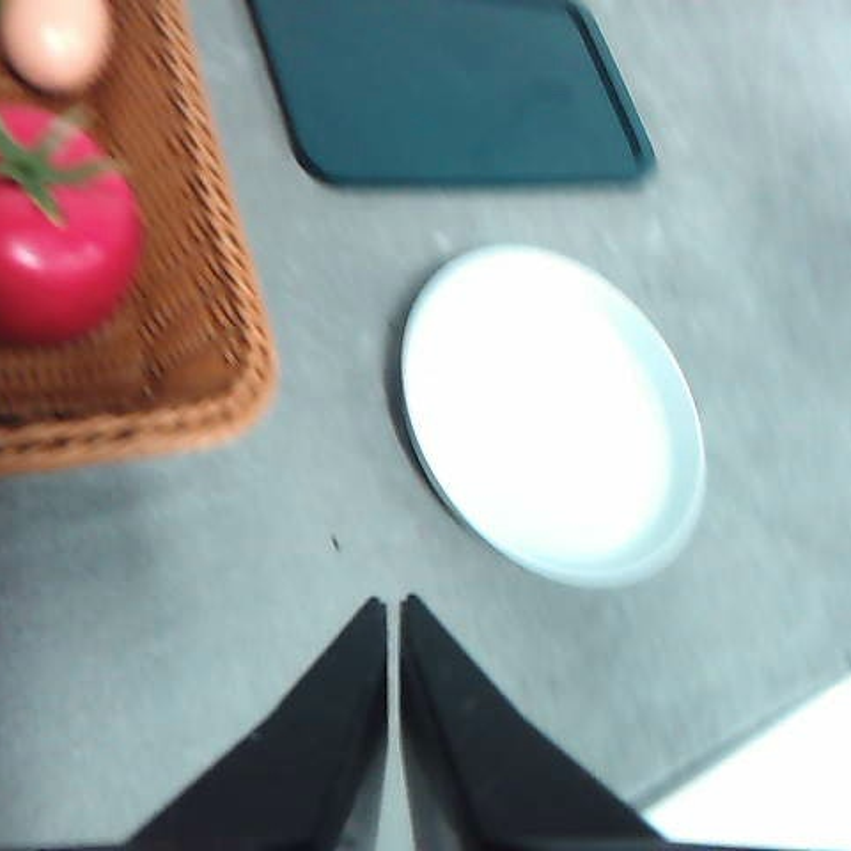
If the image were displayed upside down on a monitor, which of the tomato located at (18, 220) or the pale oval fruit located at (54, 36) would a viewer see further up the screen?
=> the tomato
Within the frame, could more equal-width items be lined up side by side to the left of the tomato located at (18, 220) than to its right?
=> no
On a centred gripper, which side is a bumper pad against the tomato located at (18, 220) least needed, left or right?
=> right
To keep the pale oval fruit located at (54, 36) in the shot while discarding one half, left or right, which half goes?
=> right
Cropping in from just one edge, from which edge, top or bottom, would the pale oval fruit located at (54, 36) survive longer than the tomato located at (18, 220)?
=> bottom
